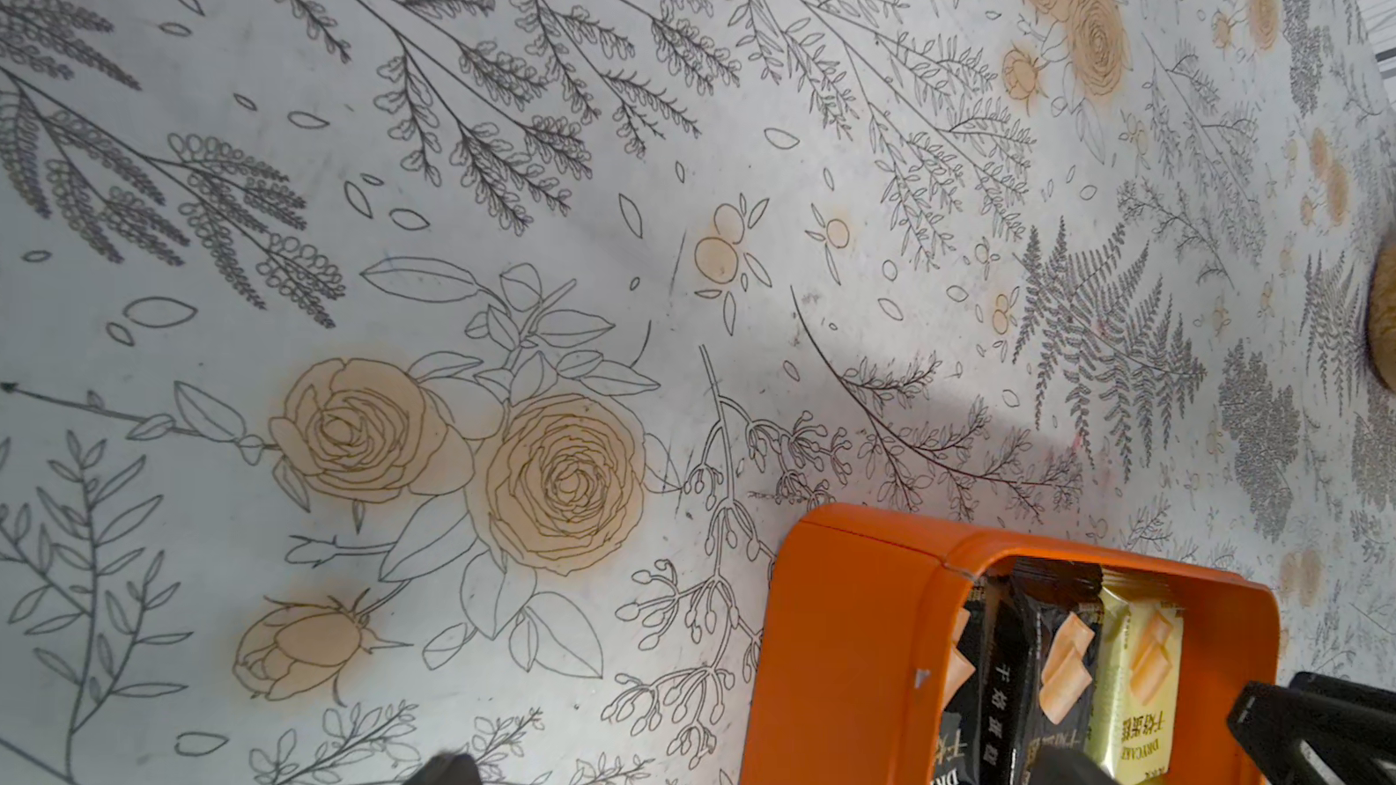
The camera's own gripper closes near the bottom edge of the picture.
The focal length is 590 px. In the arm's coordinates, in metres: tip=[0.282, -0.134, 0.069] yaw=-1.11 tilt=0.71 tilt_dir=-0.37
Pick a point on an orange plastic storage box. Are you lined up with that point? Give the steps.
Orange plastic storage box: pixel (872, 581)
Going straight down, the gripper lands at: (612, 655)
Gap right in the picture ≈ 0.050 m
Gap up in the picture ≈ 0.018 m
Picture right, in the arm's axes = (cos(yaw), sin(yaw)) = (cos(-1.11), sin(-1.11)) = (0.445, -0.896)
Picture up, in the arm's axes = (-sin(yaw), cos(yaw)) = (0.896, 0.445)
Move = gap right * picture right + gap up * picture up = 0.050 * (0.445, -0.896) + 0.018 * (0.896, 0.445) = (0.038, -0.037) m
Target = tip + move = (0.282, -0.134) + (0.038, -0.037) = (0.320, -0.171) m
Distance to move = sqrt(0.038^2 + (-0.037)^2) = 0.053 m
Lined up (within 0.02 m)? 0.053 >= 0.02, so no
